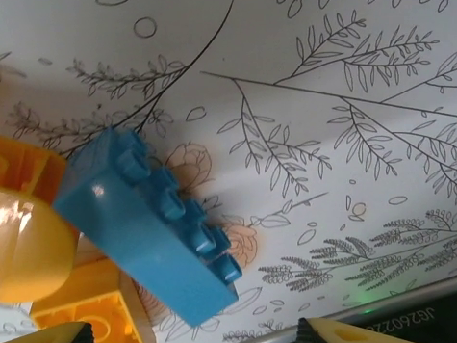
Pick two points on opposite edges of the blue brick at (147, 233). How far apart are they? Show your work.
Real size ≈ 2.6 cm
Edge pixels: (116, 262), (184, 200)
Size in the image = √((184 - 116)² + (262 - 200)²) = 92 px
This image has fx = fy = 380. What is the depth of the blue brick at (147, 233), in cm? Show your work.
Distance = focal length · real size / size in the image = 380 · 2.6 / 92 = 10.7 cm
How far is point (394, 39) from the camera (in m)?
0.12
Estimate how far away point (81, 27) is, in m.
0.11
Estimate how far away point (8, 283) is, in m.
0.11
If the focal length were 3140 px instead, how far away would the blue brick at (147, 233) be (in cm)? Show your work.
Distance = focal length · real size / size in the image = 3140 · 2.6 / 92 = 88.7 cm
